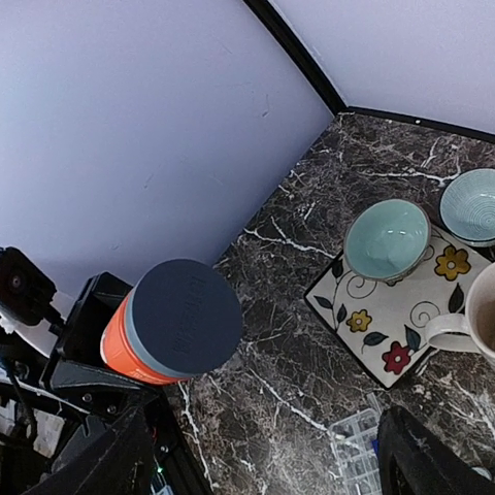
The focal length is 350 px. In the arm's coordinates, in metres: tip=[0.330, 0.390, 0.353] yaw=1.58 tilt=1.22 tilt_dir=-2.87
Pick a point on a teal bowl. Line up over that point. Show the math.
Teal bowl: at (388, 237)
Spot straight below the gripper: (448, 454)
Gap right in the image: about -0.007 m
Gap up in the image: about 0.285 m
Image right, in the arm's axes = (cos(yaw), sin(yaw)) = (cos(1.58), sin(1.58)) = (-0.009, 1.000)
Image up, in the arm's axes = (-sin(yaw), cos(yaw)) = (-1.000, -0.009)
Move = gap right * image right + gap up * image up = -0.007 * (-0.009, 1.000) + 0.285 * (-1.000, -0.009) = (-0.285, -0.010) m
New position = tip + move = (0.330, 0.390) + (-0.285, -0.010) = (0.045, 0.380) m
Length of the move = sqrt((-0.285)^2 + (-0.010)^2) = 0.285 m
Already lined up (within 0.02 m)? 0.285 >= 0.02, so no
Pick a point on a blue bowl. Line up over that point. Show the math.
Blue bowl: at (481, 204)
Spot straight below the gripper: (448, 454)
Gap right in the image: about 0.130 m
Gap up in the image: about 0.282 m
Image right, in the arm's axes = (cos(yaw), sin(yaw)) = (cos(1.58), sin(1.58)) = (-0.009, 1.000)
Image up, in the arm's axes = (-sin(yaw), cos(yaw)) = (-1.000, -0.009)
Move = gap right * image right + gap up * image up = 0.130 * (-0.009, 1.000) + 0.282 * (-1.000, -0.009) = (-0.283, 0.127) m
New position = tip + move = (0.330, 0.390) + (-0.283, 0.127) = (0.047, 0.517) m
Length of the move = sqrt((-0.283)^2 + 0.127^2) = 0.310 m
Already lined up (within 0.02 m)? 0.310 >= 0.02, so no
